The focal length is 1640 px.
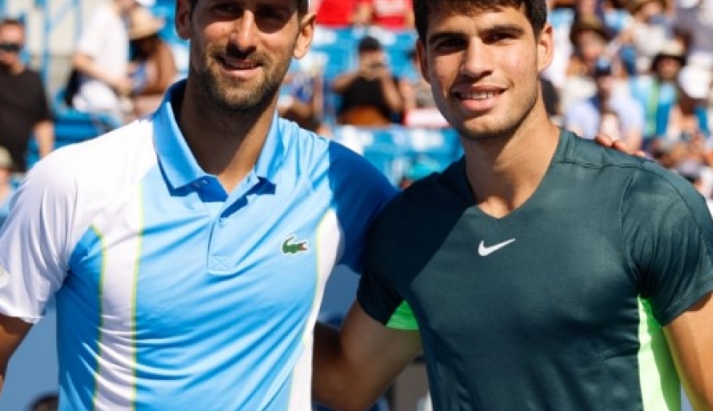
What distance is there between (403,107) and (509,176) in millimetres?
7847

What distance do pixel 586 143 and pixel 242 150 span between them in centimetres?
71

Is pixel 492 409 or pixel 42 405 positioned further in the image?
pixel 42 405

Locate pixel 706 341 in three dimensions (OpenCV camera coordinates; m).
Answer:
(0.67, 0.26, 3.12)

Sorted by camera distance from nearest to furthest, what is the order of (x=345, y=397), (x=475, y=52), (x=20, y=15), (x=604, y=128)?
(x=475, y=52) → (x=345, y=397) → (x=604, y=128) → (x=20, y=15)

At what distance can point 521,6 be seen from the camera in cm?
322

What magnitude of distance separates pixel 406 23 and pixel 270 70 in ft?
31.0

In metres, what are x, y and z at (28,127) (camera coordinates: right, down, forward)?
(-2.13, -0.51, 10.63)

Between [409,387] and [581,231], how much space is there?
3.70m

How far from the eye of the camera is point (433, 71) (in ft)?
10.8

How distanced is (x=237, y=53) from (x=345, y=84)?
780 centimetres

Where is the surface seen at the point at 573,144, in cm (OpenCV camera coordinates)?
(44, -12, 331)

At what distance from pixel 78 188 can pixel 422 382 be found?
3.70 m

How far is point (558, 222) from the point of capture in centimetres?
322

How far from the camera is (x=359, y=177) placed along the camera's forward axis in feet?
12.1

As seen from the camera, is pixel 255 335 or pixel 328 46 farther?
pixel 328 46

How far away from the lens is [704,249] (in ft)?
10.2

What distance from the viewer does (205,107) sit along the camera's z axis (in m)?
3.40

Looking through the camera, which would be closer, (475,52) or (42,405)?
(475,52)

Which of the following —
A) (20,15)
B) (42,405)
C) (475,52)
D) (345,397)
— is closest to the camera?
(475,52)

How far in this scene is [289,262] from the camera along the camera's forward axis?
11.2ft

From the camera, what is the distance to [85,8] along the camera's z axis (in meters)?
13.7

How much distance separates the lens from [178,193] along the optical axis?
3.36m
